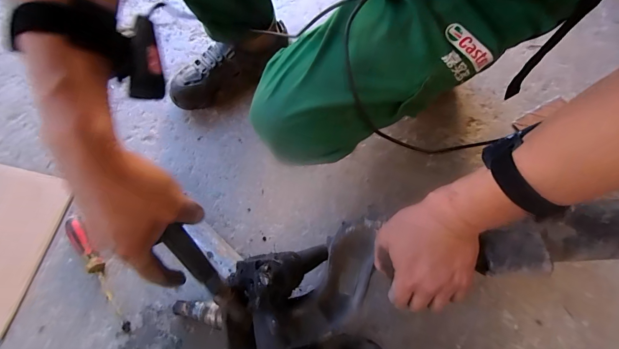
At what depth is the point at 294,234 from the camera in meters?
0.566

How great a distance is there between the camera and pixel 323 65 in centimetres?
39.8

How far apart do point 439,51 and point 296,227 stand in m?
0.355

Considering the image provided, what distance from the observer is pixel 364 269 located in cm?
40.8

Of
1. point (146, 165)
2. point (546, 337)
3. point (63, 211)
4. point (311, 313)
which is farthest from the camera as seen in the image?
point (63, 211)

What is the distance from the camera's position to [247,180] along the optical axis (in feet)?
1.973

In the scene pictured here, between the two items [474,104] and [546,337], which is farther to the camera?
[474,104]

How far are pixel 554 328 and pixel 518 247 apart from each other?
0.866ft

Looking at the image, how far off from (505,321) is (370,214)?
260mm

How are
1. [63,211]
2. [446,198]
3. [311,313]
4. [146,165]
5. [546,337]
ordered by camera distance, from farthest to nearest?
1. [63,211]
2. [546,337]
3. [311,313]
4. [446,198]
5. [146,165]

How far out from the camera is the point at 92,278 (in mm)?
541

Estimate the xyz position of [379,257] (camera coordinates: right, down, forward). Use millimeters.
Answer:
(80, 95, 376)

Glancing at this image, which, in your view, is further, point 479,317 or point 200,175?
point 200,175

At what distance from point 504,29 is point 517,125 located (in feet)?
1.046

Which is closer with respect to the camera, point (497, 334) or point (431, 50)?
point (431, 50)

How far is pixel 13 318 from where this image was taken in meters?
0.520

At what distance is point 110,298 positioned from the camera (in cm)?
52.2

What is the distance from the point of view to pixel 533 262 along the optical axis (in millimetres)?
347

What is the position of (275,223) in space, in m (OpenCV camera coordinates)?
(-0.061, 0.086, 0.574)

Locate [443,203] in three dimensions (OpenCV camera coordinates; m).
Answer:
(0.136, 0.029, 0.331)

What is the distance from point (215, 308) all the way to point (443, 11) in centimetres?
47.9

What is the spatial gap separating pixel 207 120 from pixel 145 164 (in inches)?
16.34

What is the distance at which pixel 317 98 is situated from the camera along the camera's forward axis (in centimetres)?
40.2
